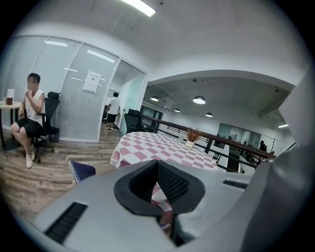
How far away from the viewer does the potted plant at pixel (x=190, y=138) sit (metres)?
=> About 0.888m.
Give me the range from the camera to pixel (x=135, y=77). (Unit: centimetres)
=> Looks like 254.2cm.
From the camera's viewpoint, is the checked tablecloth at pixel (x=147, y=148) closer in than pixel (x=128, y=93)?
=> Yes.
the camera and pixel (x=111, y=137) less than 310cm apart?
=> Yes.
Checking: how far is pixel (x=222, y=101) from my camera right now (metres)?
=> It's 3.849m away.
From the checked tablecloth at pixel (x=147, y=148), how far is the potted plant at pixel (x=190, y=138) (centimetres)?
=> Approximately 58.4cm.
